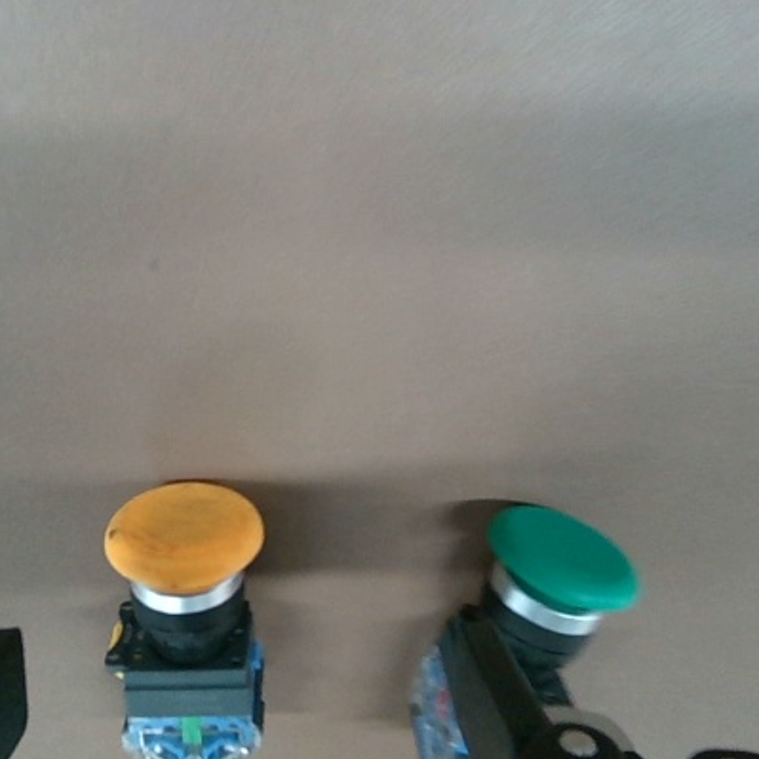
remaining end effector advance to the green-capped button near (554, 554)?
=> 0.9 inches
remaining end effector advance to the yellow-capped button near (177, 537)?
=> 0.7 inches
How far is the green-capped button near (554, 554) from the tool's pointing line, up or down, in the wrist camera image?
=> 0.5 inches up
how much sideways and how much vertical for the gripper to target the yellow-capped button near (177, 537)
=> 0.7 inches to the left; 0.7 inches up
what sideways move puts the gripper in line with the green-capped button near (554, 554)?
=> 3.0 inches to the right
